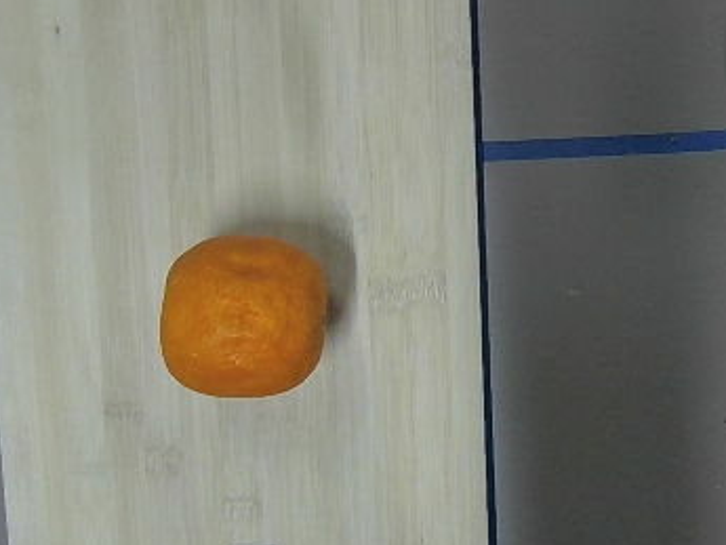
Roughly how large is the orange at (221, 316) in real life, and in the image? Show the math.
Actual size ~ 7.4 cm
Edges: (160, 316), (329, 316)
Apparent size = 329 - 160 = 169 px
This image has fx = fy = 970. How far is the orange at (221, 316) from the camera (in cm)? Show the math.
Depth = focal length * actual size / apparent size = 970 * 7.4 / 169 = 42.5 cm
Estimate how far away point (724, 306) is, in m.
0.500
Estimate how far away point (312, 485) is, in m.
0.486
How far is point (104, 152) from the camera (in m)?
0.466
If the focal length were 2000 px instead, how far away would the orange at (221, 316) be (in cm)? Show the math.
Depth = focal length * actual size / apparent size = 2000 * 7.4 / 169 = 87.6 cm
